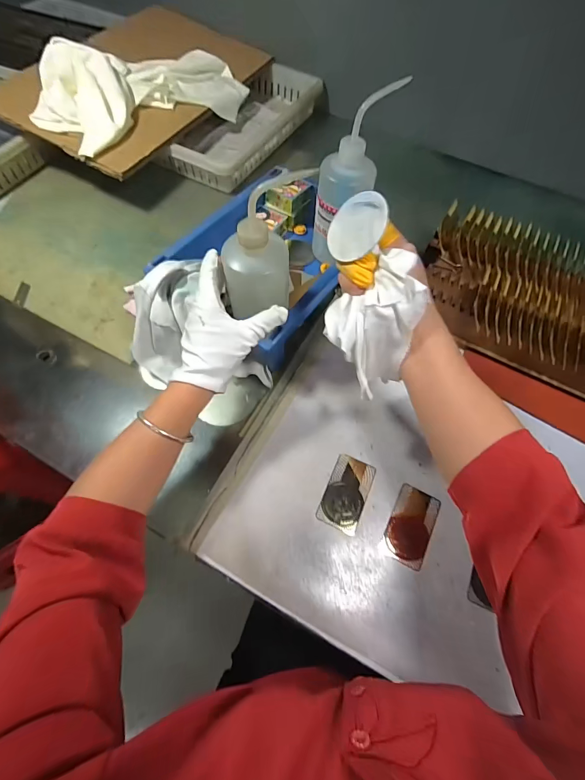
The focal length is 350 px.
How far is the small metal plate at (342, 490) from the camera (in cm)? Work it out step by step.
Opposite edges: (358, 460), (334, 528)
True size: about 8.6 cm
Size in the image = sqrt((358 - 334)^2 + (528 - 460)^2) = 72 px
Distance = focal length * true size / size in the image = 350 * 8.6 / 72 = 41.8 cm
